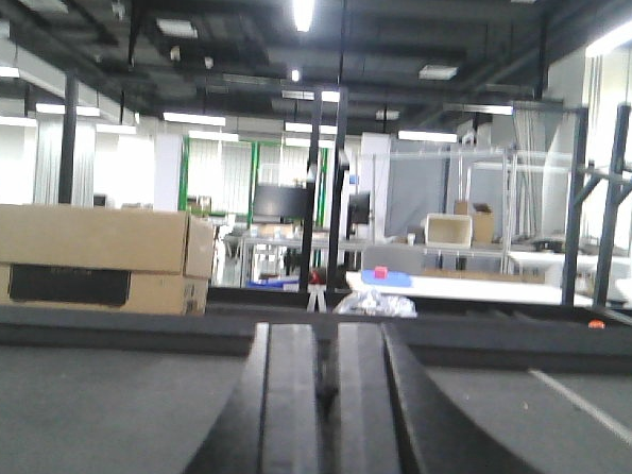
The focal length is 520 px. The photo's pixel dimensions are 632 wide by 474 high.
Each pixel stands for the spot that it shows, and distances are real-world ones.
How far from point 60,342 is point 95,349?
0.073m

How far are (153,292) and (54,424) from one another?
16.61 inches

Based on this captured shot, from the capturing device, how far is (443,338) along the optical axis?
1094 mm

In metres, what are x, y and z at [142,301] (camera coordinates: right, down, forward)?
(-0.361, 0.134, 1.118)

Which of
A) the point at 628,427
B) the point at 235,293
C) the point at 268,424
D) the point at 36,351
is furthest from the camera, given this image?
the point at 235,293

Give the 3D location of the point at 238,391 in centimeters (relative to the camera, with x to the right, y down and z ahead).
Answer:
(-1.3, 2.6, 9.1)

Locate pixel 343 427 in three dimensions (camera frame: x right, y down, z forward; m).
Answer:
(0.004, 0.029, 0.082)

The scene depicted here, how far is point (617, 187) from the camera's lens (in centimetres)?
191.7

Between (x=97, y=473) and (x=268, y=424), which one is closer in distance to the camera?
(x=268, y=424)

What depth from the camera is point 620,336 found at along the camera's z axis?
3.488 ft

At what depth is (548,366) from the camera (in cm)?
107.0

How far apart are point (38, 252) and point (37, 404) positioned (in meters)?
0.407

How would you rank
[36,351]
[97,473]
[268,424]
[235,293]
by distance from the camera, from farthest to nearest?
[235,293] → [36,351] → [97,473] → [268,424]

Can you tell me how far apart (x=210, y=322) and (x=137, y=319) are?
148 millimetres

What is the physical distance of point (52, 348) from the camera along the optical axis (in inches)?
41.85

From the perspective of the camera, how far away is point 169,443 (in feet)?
2.249

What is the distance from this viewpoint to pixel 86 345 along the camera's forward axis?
42.50 inches

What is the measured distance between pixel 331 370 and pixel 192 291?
113.5cm

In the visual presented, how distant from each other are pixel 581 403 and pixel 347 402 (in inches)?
37.55

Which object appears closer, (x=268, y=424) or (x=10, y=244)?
(x=268, y=424)

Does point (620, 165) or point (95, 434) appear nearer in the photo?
point (95, 434)

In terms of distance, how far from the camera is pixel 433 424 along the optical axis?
80mm

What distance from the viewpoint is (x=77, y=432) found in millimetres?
702
